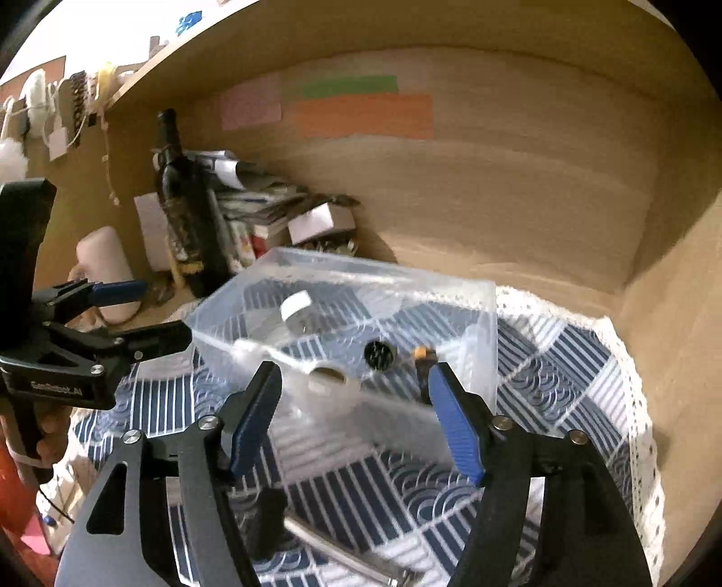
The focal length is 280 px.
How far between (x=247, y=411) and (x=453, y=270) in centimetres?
36.4

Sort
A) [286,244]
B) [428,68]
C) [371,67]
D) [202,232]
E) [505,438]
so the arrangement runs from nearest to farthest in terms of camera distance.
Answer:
[505,438] → [428,68] → [371,67] → [202,232] → [286,244]

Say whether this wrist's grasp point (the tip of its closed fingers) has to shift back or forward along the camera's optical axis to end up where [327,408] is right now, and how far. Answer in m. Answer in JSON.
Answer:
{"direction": "forward", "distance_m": 0.058}

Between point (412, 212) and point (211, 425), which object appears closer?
point (211, 425)

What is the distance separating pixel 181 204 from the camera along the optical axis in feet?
0.982

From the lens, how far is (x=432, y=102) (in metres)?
0.270

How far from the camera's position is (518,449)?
2.35 inches

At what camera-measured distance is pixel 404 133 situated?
0.310 meters

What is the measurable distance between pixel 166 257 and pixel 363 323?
379 millimetres

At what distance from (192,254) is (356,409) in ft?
1.030

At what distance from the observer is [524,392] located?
22.2 centimetres

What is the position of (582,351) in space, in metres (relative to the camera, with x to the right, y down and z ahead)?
(0.260, 0.059, 0.234)

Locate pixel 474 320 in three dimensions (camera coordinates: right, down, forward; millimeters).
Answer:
(143, 25, 307)

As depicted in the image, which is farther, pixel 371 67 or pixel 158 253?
pixel 158 253

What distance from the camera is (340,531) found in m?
0.141

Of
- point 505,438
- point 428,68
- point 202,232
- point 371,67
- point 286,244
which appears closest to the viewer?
point 505,438

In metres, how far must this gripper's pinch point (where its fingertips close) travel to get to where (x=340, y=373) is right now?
0.089

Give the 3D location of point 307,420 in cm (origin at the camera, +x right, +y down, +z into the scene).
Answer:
(-3.9, 10.1, 21.6)

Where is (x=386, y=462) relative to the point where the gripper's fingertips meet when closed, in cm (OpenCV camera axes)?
(2.4, 8.7, 5.5)

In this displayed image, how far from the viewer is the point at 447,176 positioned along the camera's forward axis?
12.56 inches

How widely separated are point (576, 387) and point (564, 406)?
0.033 m

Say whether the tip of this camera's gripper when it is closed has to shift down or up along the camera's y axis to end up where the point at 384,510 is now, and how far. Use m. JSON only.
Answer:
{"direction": "down", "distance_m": 0.111}

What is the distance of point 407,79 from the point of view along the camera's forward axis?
26.3 centimetres

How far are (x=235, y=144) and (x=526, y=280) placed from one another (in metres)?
0.533

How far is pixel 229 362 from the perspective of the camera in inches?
8.28

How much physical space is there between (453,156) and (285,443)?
36.0 cm

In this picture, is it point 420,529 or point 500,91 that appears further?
point 500,91
